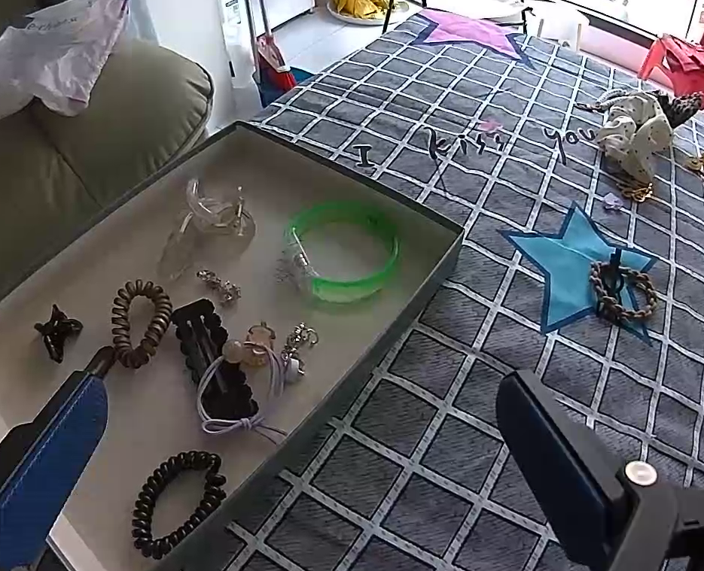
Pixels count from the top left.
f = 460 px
1. how far apart the spot at pixel (661,9) and the shallow white tray at (1,371)
Reply in plain English.
The vector from the spot at pixel (661,9) to the shallow white tray at (1,371) has a length of 2.406 m.
2. Looking at this photo, what's the depth of the shallow white tray at (1,371)? Reply in plain English.
From the viewpoint of this photo, the shallow white tray at (1,371) is 0.244 m away.
3. Quick one: depth of the spot at pixel (180,217)? Reply in plain English.
The depth of the spot at pixel (180,217) is 0.327 m.
4. The scrunchie at (641,134): more than 0.71 m from the lens or not?
no
5. I need the actual distance from the scrunchie at (641,134) to the spot at pixel (123,538), not the on-screen one. Reply in plain English.
The vector from the scrunchie at (641,134) to the spot at pixel (123,538) has a length of 0.488 m.
